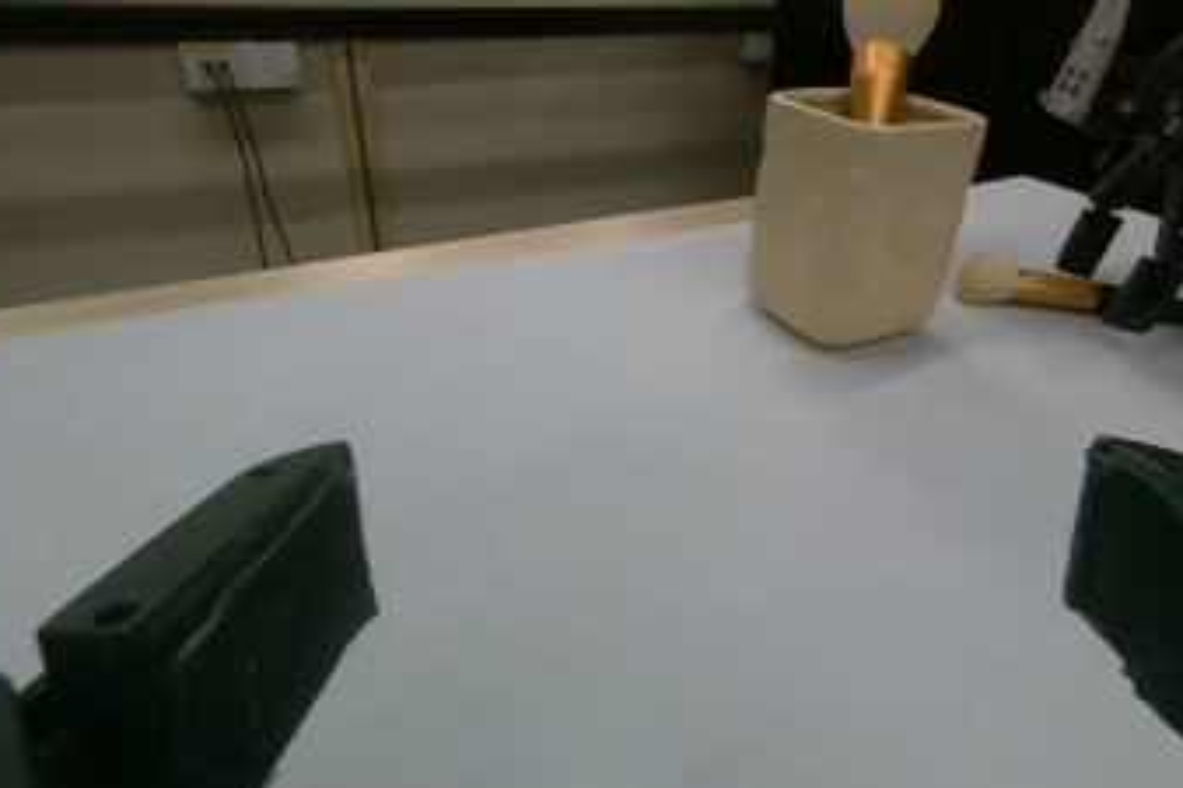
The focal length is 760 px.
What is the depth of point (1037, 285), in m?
0.431
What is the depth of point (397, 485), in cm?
27.6
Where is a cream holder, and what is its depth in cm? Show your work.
Location: (862, 215)
Opposite edges: (845, 344), (874, 129)
Size in pixels = √((874 − 845)² + (344 − 129)²) = 217 px
True size ≈ 9.9 cm
Depth = focal length × true size / size in pixels = 760 × 9.9 / 217 = 34.7 cm
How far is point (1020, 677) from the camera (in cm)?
21.8
